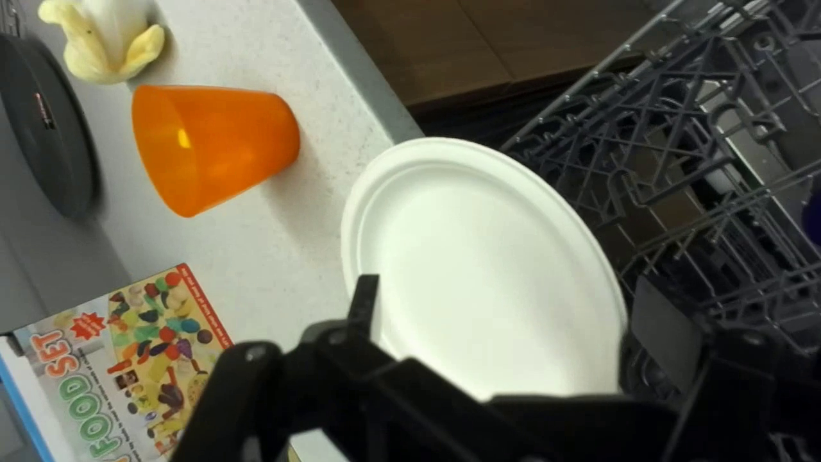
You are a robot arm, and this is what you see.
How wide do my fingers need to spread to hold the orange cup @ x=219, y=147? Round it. 7 centimetres
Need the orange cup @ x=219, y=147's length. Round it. 10 centimetres
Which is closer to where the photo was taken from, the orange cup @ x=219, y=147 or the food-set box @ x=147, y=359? The orange cup
